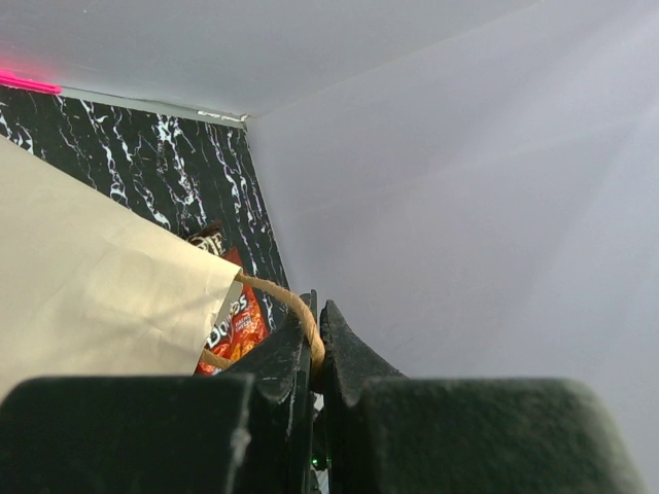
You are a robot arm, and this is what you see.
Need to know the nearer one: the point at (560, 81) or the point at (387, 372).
the point at (387, 372)
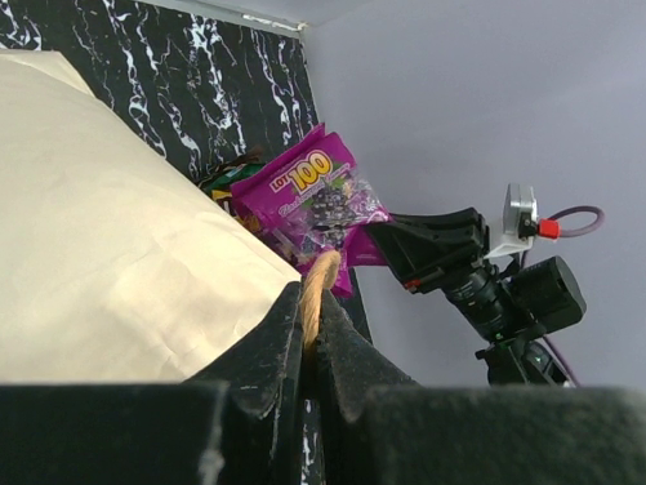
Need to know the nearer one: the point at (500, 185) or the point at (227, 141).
the point at (227, 141)
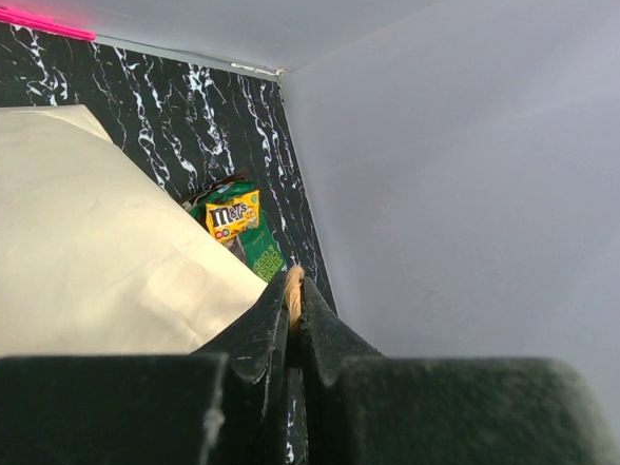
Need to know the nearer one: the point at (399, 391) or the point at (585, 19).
the point at (399, 391)
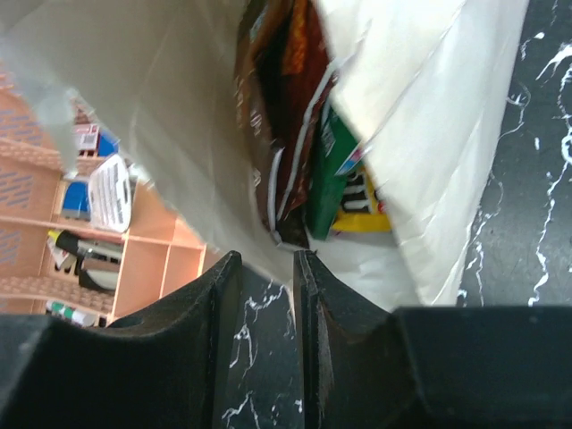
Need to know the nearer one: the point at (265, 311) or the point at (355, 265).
the point at (355, 265)
